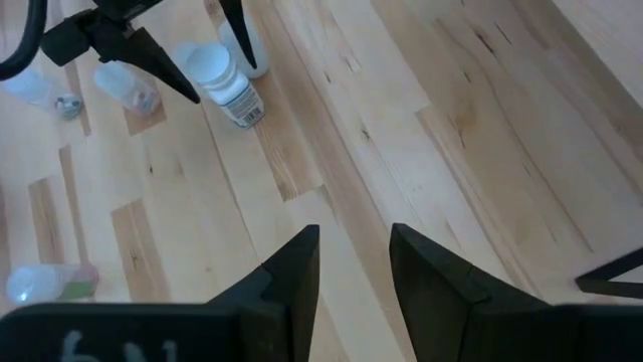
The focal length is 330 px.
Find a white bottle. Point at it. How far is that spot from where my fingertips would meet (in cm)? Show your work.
Where the fingertips would meet: pixel (357, 239), depth ≈ 10.9 cm
White bottle: pixel (211, 66), depth ≈ 27.3 cm
Forward = object depth - fingertip depth = 27.3 - 10.9 = 16.4 cm
Right of the fingertips ≈ -10.6 cm
Down from the fingertips ≈ -11.6 cm
Straight-line distance = √(forward² + right² + down²) = √(16.4² + (-10.6)² + (-11.6)²) = 22.7 cm
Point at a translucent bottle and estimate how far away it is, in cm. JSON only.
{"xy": [41, 283], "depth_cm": 27.5}
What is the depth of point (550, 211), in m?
0.284
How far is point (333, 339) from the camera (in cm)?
28.3
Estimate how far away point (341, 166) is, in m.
0.321
